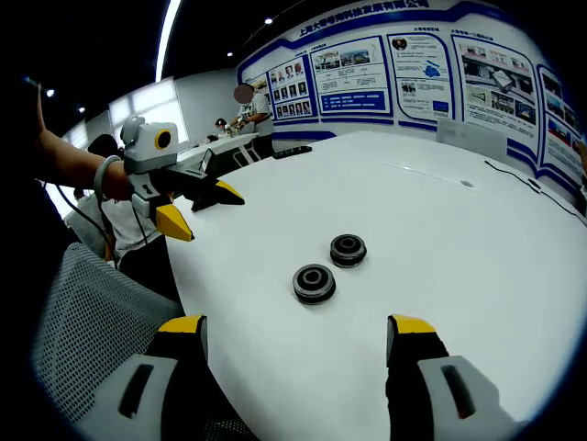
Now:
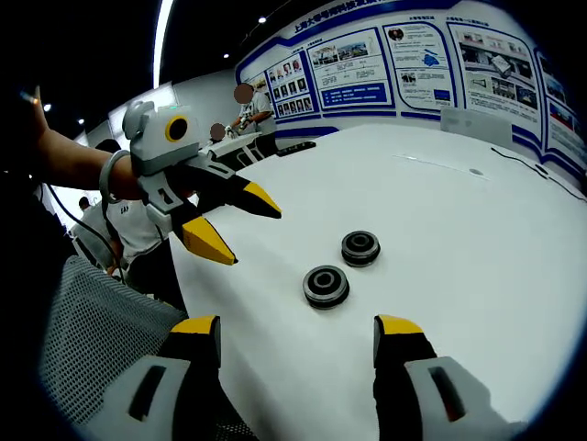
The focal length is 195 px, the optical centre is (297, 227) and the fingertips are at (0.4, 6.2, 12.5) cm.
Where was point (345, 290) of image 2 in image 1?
[331, 287]
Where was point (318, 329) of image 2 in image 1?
[307, 324]
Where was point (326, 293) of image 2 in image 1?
[314, 289]
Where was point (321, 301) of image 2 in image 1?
[309, 297]
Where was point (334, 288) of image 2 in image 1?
[321, 284]
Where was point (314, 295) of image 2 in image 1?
[302, 290]
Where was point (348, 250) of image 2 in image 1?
[336, 251]
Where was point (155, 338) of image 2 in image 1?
[150, 327]
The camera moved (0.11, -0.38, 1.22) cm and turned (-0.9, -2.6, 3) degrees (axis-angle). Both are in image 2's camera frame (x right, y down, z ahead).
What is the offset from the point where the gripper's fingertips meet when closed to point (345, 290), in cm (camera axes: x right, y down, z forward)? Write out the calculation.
Match in image 1: (331, 287)
Lens distortion: small
With the camera's turn undone = (331, 287) rotated by (0.9, 2.6, -3) degrees = (343, 282)
Shift in y = 282 - 290 = -8 px, too small to triangulate
Estimated depth ≈ 16.8 cm
Right of the camera ≈ 4.4 cm
Down from the camera ≈ 5.8 cm
Offset = (right, down, depth) - fingertips = (4.4, 5.8, 16.8) - (0.4, 6.2, 12.5) = (4.0, -0.4, 4.3) cm
Between the fingers? no
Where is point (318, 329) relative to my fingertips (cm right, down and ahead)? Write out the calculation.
Match in image 1: (307, 324)
Lens distortion: too large to triangulate
Estimated depth ≈ 15.4 cm
Right of the camera ≈ 1.9 cm
Down from the camera ≈ 8.9 cm
Offset = (right, down, depth) - fingertips = (1.9, 8.9, 15.4) - (0.4, 6.2, 12.5) = (1.5, 2.7, 2.9) cm
Between the fingers? no
